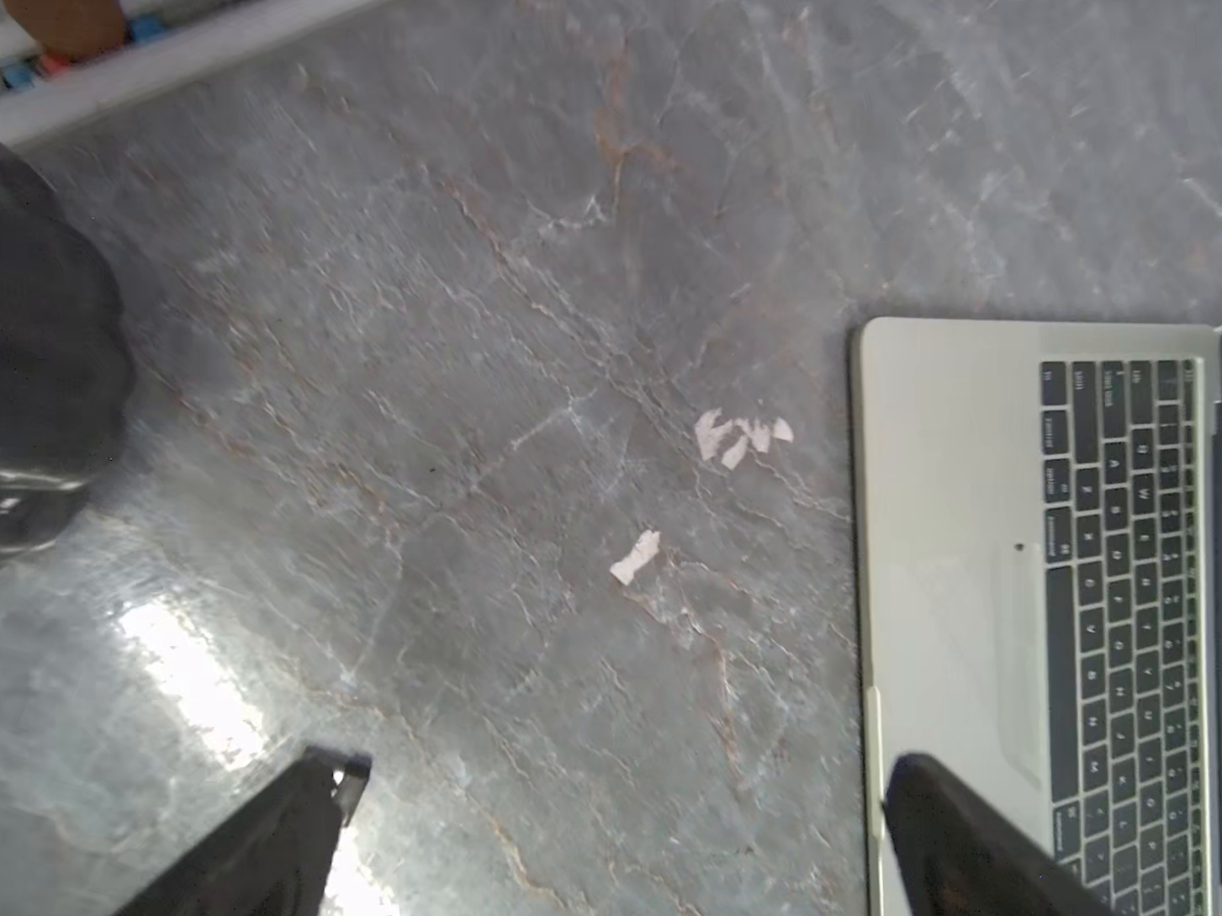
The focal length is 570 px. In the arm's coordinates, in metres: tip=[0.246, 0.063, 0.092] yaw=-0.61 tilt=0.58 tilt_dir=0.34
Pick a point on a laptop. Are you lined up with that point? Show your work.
Laptop: at (1145, 685)
Where the gripper would land: (503, 644)
Error right in the picture ≈ 0.293 m
Error up in the picture ≈ -0.043 m
Picture right, in the arm's axes = (cos(yaw), sin(yaw)) = (cos(-0.61), sin(-0.61)) = (0.820, -0.573)
Picture up, in the arm's axes = (-sin(yaw), cos(yaw)) = (0.573, 0.820)
Move = error right × picture right + error up × picture up = 0.293 × (0.820, -0.573) + (-0.043) × (0.573, 0.820) = (0.216, -0.203) m
Goal = tip + move = (0.246, 0.063) + (0.216, -0.203) = (0.462, -0.140) m
Length of the move = √(0.216² + (-0.203)²) = 0.296 m
Lined up (within 0.02 m)? 0.296 ≥ 0.02, so no
